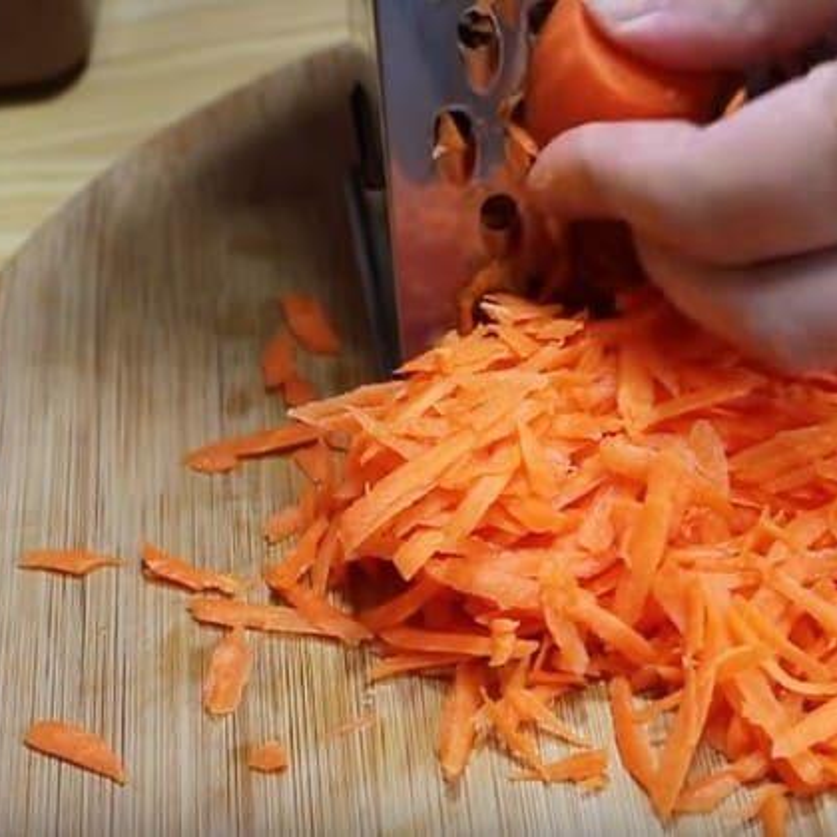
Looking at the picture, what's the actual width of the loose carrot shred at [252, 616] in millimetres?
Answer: Maybe 5mm.
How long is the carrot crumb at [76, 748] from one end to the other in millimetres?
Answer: I'd guess 19mm.
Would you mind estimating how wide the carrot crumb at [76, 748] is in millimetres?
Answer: I'd put it at 6mm.
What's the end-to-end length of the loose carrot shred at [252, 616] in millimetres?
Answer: About 27mm, I think.
